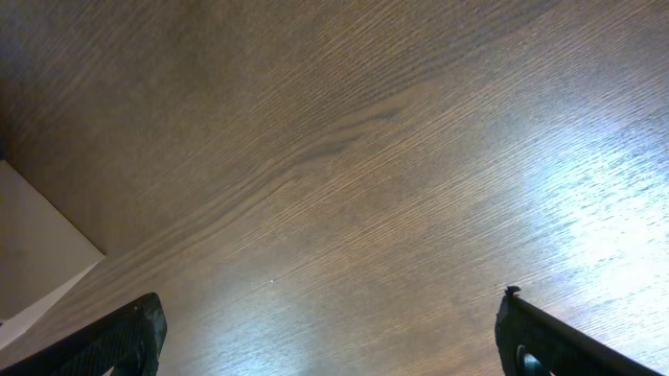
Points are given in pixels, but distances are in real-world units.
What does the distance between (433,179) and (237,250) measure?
0.633 feet

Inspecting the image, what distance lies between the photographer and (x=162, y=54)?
0.903ft

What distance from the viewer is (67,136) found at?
1.032 feet

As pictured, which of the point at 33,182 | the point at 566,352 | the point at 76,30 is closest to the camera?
the point at 566,352

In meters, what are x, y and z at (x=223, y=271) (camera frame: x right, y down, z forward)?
(-0.108, 0.084, 0.339)

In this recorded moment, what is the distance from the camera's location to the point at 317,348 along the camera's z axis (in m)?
0.354

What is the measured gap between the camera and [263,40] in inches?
10.20

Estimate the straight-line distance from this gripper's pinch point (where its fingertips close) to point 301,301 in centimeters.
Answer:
25.6

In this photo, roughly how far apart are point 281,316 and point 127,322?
288 mm

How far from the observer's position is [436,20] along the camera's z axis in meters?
0.237

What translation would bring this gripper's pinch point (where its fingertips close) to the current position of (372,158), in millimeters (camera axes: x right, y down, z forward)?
(34, -58, 182)

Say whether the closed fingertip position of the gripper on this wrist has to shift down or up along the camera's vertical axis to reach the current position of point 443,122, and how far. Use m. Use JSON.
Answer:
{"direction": "up", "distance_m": 0.084}

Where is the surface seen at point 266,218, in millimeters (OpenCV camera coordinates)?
(-60, 29, 311)

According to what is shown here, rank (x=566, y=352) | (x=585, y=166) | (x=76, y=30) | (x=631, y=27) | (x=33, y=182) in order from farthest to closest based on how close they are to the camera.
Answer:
1. (x=33, y=182)
2. (x=76, y=30)
3. (x=585, y=166)
4. (x=631, y=27)
5. (x=566, y=352)

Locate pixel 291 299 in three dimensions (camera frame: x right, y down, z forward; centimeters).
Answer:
(-4.0, 11.2, 33.8)

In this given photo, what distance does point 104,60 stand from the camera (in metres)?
0.284

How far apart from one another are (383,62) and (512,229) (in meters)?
0.172

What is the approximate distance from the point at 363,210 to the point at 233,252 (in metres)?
0.134

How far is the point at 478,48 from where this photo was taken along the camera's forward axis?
23.9 centimetres

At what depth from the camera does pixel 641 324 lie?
0.953 feet

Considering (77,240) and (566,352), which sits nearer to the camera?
(566,352)

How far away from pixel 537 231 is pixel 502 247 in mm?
30

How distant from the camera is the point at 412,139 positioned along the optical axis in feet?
0.877

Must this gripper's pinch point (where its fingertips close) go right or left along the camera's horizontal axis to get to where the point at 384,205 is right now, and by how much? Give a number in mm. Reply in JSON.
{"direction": "right", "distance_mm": 45}

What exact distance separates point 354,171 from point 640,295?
0.856 ft

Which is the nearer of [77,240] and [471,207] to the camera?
[471,207]

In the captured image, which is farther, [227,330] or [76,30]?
[227,330]
